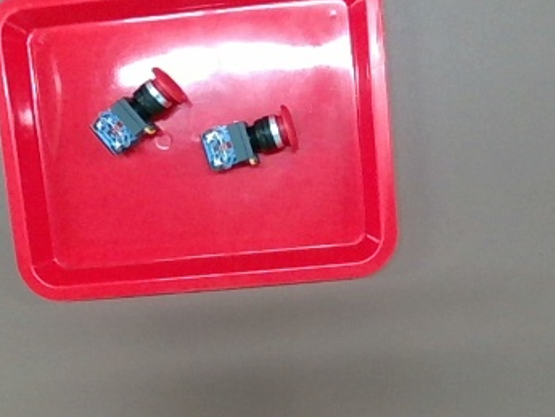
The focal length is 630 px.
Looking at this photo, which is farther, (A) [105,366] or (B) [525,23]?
(A) [105,366]

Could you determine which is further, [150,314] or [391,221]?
[150,314]

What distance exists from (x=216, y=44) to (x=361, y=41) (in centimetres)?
12.4

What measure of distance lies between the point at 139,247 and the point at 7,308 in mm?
140

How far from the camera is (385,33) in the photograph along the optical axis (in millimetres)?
544

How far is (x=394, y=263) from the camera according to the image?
22.19 inches

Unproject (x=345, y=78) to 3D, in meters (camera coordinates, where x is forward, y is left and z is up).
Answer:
(0.547, -0.058, 0.112)

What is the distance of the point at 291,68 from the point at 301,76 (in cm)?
1.1

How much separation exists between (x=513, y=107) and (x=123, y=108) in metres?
0.335

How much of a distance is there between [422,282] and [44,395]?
14.60 inches

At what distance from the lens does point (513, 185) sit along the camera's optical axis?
1.821 ft

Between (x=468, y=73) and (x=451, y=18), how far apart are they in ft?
0.160

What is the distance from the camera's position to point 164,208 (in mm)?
561

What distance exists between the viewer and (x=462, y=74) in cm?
54.6

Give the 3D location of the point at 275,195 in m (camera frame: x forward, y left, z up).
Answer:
(0.558, 0.002, 0.011)

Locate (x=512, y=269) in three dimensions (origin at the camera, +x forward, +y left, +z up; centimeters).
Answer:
(56.3, -21.0, -5.5)

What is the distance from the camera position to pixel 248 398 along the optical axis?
57.8 cm

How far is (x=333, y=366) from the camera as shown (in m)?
0.574

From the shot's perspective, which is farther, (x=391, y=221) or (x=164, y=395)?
(x=164, y=395)

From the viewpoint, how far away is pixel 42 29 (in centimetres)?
54.5

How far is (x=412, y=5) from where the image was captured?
0.541 m
